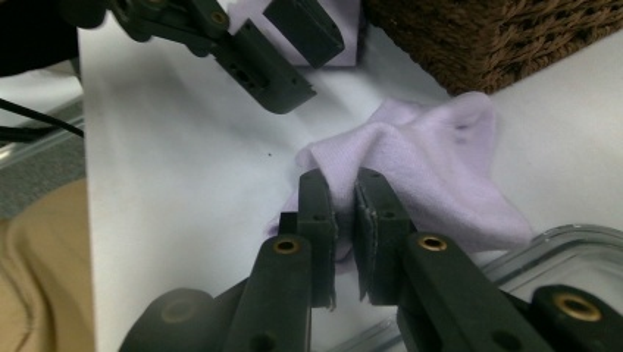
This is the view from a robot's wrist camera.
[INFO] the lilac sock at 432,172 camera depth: 9.4 cm
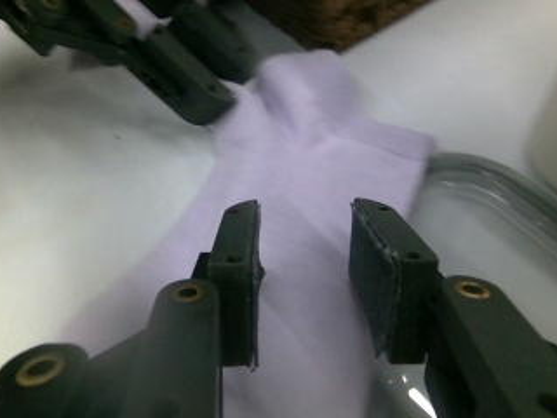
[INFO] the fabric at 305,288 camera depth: 9.9 cm
